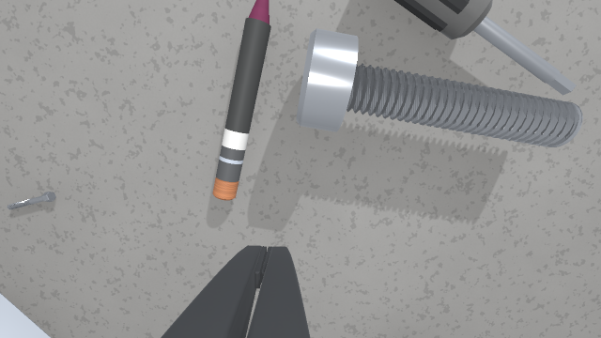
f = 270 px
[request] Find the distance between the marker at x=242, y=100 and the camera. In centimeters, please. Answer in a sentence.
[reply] The z-distance from the camera to the marker at x=242, y=100 is 12.1 centimeters.
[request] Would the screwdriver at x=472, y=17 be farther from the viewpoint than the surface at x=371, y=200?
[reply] no
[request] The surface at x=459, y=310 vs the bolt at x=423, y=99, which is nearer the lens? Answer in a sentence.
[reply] The surface at x=459, y=310 and the bolt at x=423, y=99 differ in depth, and the closer of them is the bolt at x=423, y=99.
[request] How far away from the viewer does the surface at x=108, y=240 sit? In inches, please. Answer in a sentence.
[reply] The camera is separated from the surface at x=108, y=240 by 5.8 inches.
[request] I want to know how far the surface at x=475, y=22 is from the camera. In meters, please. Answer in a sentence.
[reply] The estimated depth of the surface at x=475, y=22 from the camera is 0.106 meters.
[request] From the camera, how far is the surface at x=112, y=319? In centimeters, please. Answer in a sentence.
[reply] The depth of the surface at x=112, y=319 is 15.9 centimeters.
